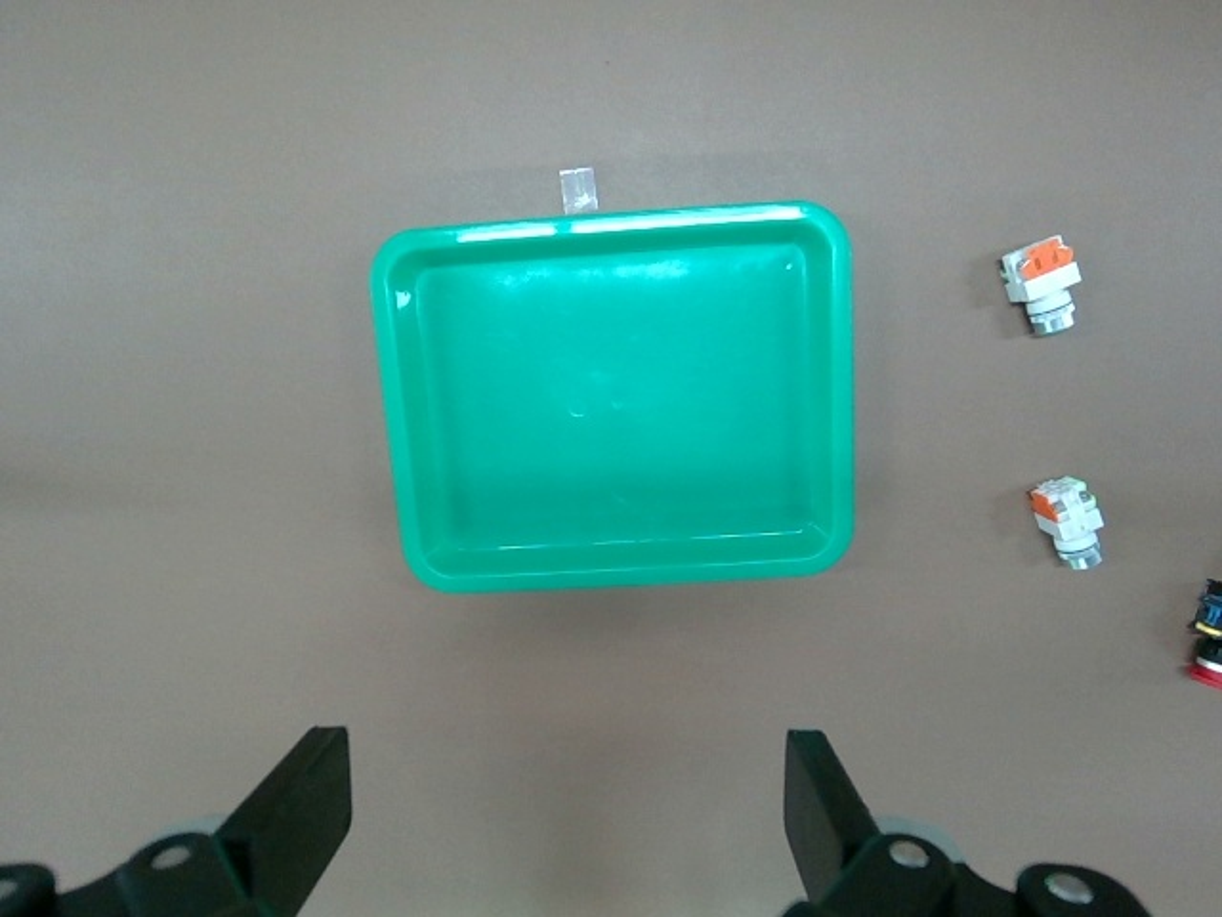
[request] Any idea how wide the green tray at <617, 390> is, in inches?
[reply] About 13.1 in.
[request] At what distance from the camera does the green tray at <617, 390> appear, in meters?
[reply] About 0.559 m.
